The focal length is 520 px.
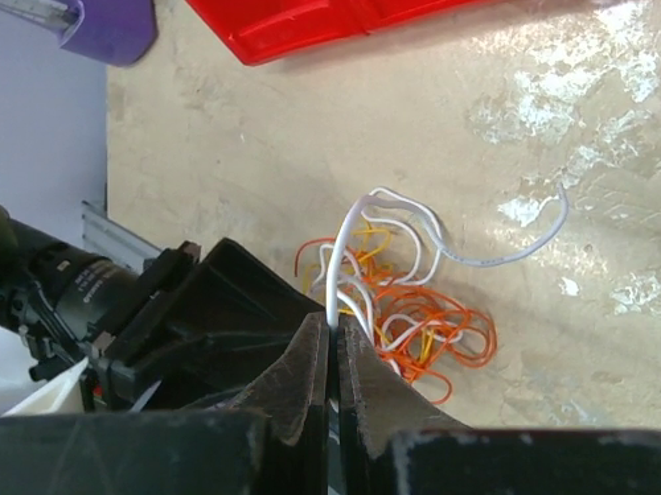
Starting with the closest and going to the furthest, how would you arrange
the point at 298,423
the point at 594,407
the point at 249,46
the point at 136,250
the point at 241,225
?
the point at 298,423 → the point at 594,407 → the point at 249,46 → the point at 241,225 → the point at 136,250

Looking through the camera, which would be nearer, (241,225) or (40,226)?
(241,225)

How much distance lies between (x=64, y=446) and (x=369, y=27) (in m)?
0.303

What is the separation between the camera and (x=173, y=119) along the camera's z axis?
53.3cm

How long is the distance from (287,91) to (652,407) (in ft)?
1.039

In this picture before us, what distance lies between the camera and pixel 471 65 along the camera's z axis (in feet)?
0.959

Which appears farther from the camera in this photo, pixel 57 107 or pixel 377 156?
pixel 57 107

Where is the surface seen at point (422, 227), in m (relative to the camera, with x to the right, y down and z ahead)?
(0.058, -0.012, 0.329)

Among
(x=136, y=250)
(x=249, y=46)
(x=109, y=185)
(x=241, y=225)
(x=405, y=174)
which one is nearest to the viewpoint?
(x=405, y=174)

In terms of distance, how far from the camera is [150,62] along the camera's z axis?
553 millimetres

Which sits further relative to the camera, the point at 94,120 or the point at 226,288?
the point at 94,120

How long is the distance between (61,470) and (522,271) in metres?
0.280

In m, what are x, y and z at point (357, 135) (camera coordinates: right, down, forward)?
(0.019, -0.077, 0.359)

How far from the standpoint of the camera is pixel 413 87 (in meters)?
0.322

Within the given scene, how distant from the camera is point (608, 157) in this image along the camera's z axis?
0.246m

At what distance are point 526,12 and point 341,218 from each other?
176 mm

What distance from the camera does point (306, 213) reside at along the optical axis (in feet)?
1.332

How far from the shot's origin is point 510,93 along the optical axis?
0.278 metres

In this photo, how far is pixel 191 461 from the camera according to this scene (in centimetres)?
3.2

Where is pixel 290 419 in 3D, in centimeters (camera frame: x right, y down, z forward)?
(-0.6, 2.5, 7.4)

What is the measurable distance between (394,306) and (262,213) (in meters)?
0.158

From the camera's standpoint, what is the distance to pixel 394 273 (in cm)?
35.0

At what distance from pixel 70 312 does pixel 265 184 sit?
0.690ft
